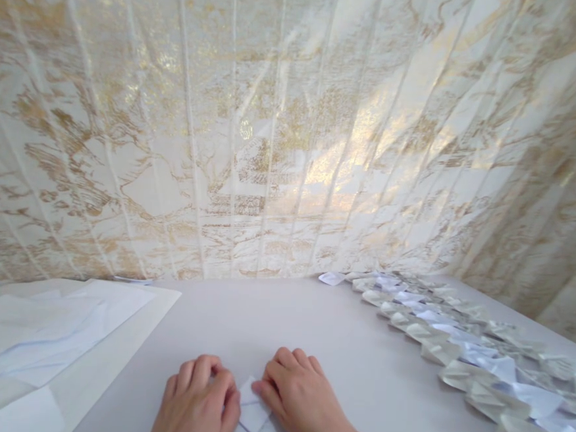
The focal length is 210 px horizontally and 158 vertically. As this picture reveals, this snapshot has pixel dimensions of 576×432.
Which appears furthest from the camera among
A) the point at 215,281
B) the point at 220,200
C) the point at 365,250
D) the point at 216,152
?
the point at 365,250

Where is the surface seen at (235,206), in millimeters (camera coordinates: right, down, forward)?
(-103, -24, 399)

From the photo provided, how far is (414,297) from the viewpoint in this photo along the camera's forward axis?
0.542 meters

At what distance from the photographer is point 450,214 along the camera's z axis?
0.586 m

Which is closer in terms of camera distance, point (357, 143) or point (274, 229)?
point (357, 143)

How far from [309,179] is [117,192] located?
35.1cm

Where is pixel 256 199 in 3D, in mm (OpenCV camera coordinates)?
(-63, -44, 398)

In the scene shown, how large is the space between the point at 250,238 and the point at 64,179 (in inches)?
13.95

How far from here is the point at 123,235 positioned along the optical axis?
0.382 m

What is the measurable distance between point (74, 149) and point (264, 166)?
30.4 cm

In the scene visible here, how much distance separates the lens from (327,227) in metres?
0.490

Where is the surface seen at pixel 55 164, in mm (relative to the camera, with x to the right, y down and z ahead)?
(-372, -110, 301)

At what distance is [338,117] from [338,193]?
0.590 feet

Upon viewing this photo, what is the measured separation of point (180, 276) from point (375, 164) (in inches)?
21.77

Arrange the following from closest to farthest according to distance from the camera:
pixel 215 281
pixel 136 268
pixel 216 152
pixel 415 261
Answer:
pixel 216 152
pixel 136 268
pixel 215 281
pixel 415 261

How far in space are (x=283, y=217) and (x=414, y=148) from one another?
1.044 ft

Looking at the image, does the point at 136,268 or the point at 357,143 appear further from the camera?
the point at 136,268

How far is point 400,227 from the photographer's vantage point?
566mm

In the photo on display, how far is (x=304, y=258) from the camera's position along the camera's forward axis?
53.2 cm

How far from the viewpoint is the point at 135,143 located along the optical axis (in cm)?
31.1

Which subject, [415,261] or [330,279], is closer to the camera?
[330,279]

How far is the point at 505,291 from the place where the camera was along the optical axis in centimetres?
76.7

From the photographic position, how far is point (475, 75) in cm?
39.1
